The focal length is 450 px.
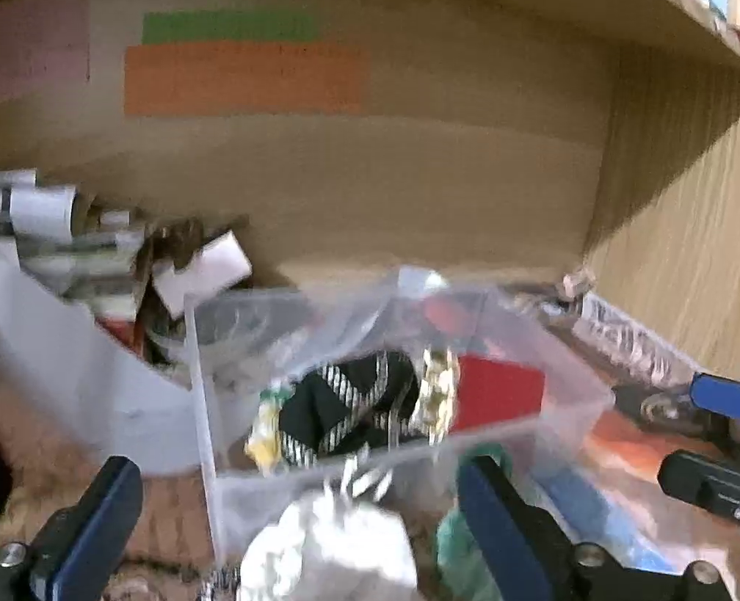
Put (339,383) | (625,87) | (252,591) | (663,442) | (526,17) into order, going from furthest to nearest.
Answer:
1. (625,87)
2. (526,17)
3. (663,442)
4. (339,383)
5. (252,591)

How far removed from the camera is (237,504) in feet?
0.557

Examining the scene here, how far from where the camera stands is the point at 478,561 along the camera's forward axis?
0.627 ft

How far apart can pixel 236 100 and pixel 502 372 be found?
0.296 m

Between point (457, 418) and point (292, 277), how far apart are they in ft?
0.730

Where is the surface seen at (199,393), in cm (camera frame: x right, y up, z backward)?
(-8.2, -4.5, -20.4)

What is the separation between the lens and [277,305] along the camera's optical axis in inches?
12.49

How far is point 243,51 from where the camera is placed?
32.0cm

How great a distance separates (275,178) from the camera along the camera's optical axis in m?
0.383

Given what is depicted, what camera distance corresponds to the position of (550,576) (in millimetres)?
64

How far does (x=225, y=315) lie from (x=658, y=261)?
0.452 metres

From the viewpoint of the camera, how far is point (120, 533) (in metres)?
0.081

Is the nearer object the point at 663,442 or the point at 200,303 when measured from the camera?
the point at 200,303

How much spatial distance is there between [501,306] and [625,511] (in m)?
0.194

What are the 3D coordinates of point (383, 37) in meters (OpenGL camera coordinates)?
(0.020, 0.234, -0.353)

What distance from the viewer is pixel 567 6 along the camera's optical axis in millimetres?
307

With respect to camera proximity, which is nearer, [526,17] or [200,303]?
[200,303]

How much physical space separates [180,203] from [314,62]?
0.553ft

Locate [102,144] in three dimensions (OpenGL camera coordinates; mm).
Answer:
(-214, 135, -310)

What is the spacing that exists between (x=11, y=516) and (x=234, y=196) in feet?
1.013

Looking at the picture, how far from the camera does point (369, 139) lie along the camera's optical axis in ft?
1.300

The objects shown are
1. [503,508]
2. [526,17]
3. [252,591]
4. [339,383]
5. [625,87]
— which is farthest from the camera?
[625,87]
